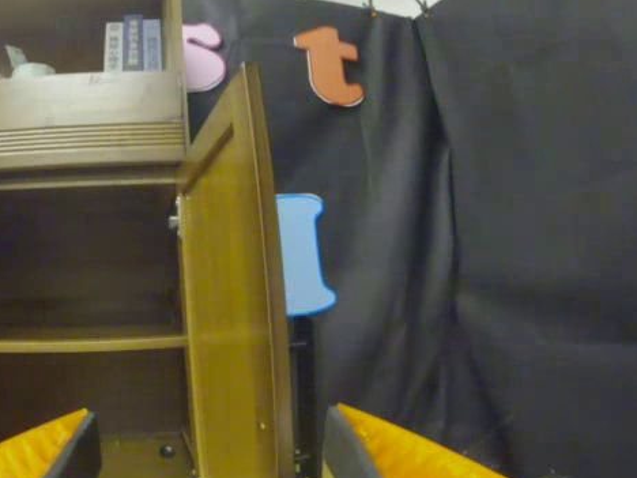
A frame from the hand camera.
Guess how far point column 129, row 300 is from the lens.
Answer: about 759mm
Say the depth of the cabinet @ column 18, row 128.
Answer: about 430mm
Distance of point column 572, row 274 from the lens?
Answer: about 979mm
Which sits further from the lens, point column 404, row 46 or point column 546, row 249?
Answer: point column 404, row 46
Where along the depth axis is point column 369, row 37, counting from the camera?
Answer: about 1360mm
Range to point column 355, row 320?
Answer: about 1171mm
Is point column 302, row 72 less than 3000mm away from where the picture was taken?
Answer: yes
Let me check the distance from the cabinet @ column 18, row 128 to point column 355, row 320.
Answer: about 968mm
